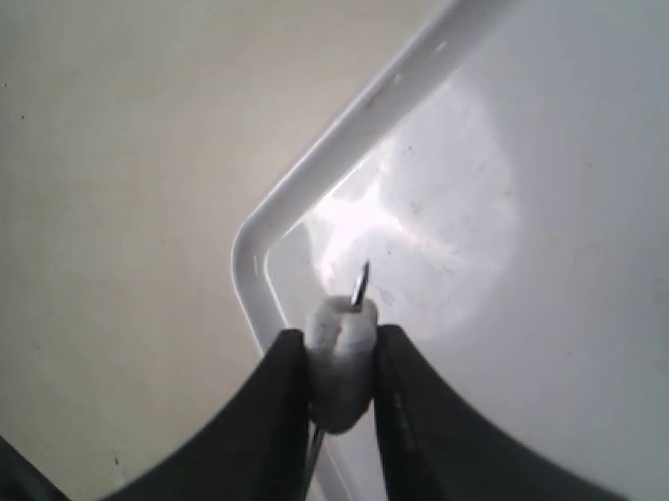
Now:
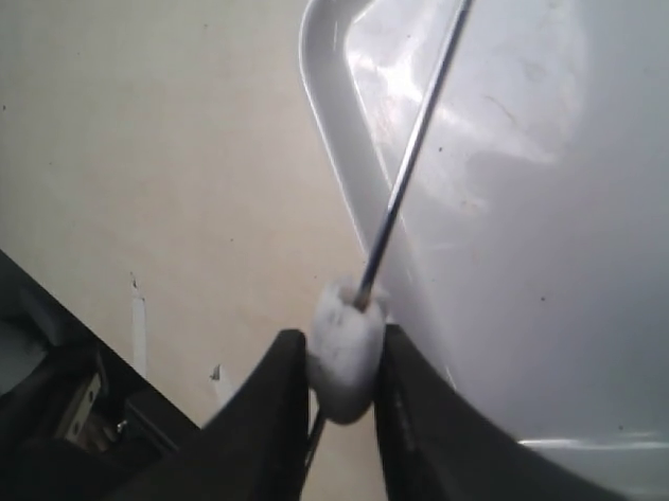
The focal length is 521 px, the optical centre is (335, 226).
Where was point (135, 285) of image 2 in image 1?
[116, 462]
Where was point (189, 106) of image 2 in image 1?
[153, 305]
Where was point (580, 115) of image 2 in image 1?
[419, 332]
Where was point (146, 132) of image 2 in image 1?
[120, 325]
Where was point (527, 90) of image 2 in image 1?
[384, 311]
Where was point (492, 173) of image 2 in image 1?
hidden
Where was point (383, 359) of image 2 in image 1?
on the gripper
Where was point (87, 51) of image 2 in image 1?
[68, 254]
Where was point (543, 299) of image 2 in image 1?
hidden
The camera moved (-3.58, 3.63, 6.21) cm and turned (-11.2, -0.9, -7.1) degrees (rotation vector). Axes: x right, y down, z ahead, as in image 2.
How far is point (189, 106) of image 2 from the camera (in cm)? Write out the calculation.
Match in image 1: (153, 305)
Lens distortion: small
With the camera's turn undone = (153, 305) rotated by (11.2, 0.9, 7.1) degrees = (161, 180)
Shift in y = 180 − 106 = 74 px
Pixels from centre = 180 − 226 = -46 px
Depth = (focal length × move down − pixels from centre × move ahead) ÷ shift = (521 × 3.63 − (-46) × 6.21) ÷ 74 = (1891.23 − (-285.66)) ÷ 74 = 2176.89 ÷ 74 = 29.4 cm
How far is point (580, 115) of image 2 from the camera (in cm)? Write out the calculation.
Match in image 1: (419, 332)
Lens distortion: small
With the camera's turn undone = (419, 332) rotated by (11.2, 0.9, 7.1) degrees = (418, 239)
Shift in x = 418 − 580 = -162 px
Pixels from centre = 418 − 335 = 83 px
Depth = (focal length × move right − pixels from centre × move ahead) ÷ shift = (521 × (-3.58) − 83 × 6.21) ÷ (-162) = (-1865.18 − 515.43) ÷ (-162) = -2380.61 ÷ (-162) = 14.7 cm
